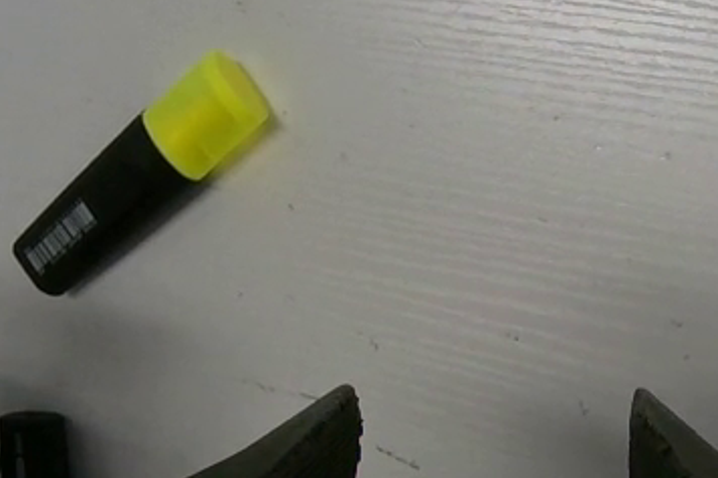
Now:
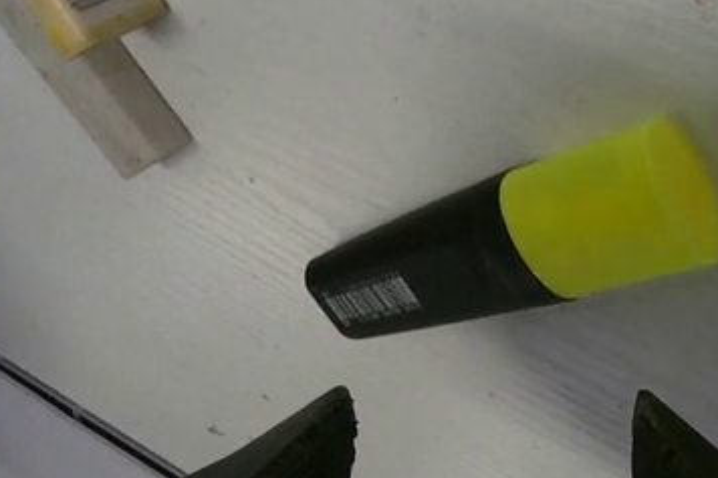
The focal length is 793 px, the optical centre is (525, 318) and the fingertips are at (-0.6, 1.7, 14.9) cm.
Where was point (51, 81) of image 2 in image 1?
out of view
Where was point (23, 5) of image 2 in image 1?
out of view
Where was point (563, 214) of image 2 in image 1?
[182, 116]
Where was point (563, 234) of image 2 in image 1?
[183, 127]
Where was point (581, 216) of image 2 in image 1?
[191, 114]
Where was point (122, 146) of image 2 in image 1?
out of view
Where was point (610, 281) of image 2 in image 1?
[215, 157]
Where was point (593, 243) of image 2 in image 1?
[199, 128]
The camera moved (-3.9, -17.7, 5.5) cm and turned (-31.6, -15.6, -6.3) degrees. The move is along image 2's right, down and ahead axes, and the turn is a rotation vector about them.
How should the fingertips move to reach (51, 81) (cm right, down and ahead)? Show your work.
Same point in image 1: out of view, so can't triangulate
Depth: about 18.8 cm
Right of the camera: about -11.4 cm
Down from the camera: about -5.7 cm
Offset = (right, down, depth) - fingertips = (-11.4, -5.7, 18.8) - (-0.6, 1.7, 14.9) = (-10.8, -7.4, 3.9) cm
Between the fingers? no
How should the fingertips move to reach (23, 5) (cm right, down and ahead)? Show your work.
Same point in image 1: out of view, so can't triangulate
Depth: about 17.4 cm
Right of the camera: about -11.2 cm
Down from the camera: about -7.0 cm
Offset = (right, down, depth) - fingertips = (-11.2, -7.0, 17.4) - (-0.6, 1.7, 14.9) = (-10.6, -8.7, 2.5) cm
Between the fingers? no
